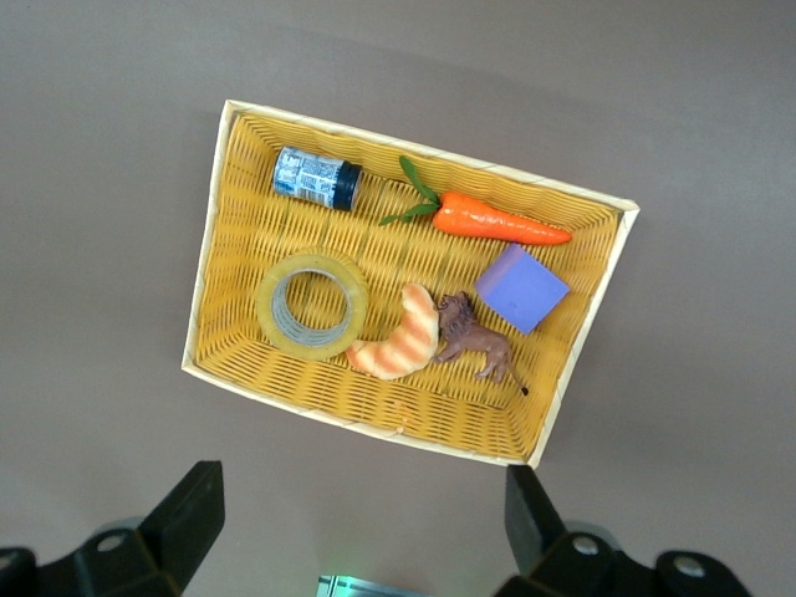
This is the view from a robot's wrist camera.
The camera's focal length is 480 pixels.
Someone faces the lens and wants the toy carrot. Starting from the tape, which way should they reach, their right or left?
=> left
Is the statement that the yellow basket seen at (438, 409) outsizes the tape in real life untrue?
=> no
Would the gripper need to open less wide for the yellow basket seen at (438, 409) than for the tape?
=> no
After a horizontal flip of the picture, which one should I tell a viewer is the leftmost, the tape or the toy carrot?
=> the toy carrot
